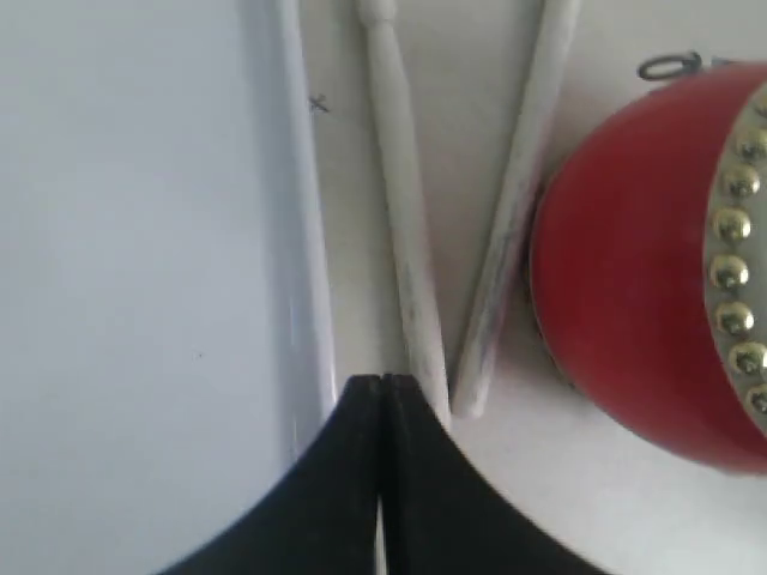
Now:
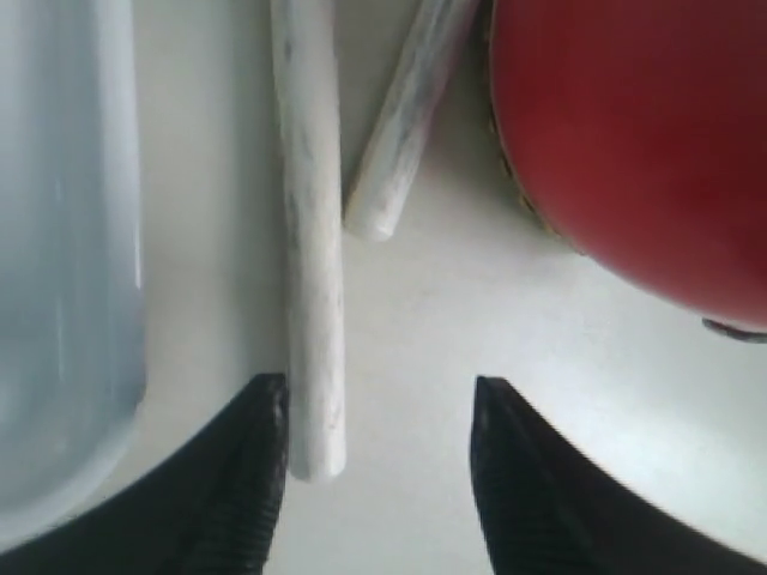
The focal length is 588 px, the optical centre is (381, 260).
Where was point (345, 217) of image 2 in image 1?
[452, 406]
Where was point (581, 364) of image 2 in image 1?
[629, 492]
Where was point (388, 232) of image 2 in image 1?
[480, 414]
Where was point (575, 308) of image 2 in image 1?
[617, 450]
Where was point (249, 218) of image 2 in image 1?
hidden
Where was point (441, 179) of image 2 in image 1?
[509, 371]
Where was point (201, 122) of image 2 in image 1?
[364, 360]
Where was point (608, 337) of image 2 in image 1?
[646, 469]
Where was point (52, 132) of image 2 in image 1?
[289, 380]
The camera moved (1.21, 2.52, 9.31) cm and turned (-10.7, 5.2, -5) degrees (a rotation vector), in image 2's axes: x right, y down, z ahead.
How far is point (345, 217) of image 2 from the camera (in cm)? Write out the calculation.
Same point in image 1: (452, 406)
Lens distortion: small
Without the rotation = (452, 406) rotated by (10.7, -5.2, 5) degrees = (389, 296)
Shift in y = 296 - 217 = 79 px
Pixels from centre = 296 - 260 = 36 px
Depth = (focal length × move down - pixels from centre × move ahead) / shift = (588 × 2.52 - 36 × 9.31) / 79 = (1481.76 - 335.16) / 79 = 1146.6 / 79 = 14.5 cm
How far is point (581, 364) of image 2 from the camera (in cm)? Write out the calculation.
Same point in image 1: (629, 492)
Lens distortion: small
Without the rotation = (629, 492) rotated by (10.7, -5.2, 5) degrees = (542, 384)
Shift in x = 542 - 581 = -39 px
Pixels from centre = 542 - 381 = 161 px
Depth = (focal length × move right - pixels from centre × move ahead) / shift = (588 × 1.21 - 161 × 9.31) / (-39) = (711.48 - 1498.91) / (-39) = -787.43 / (-39) = 20.2 cm
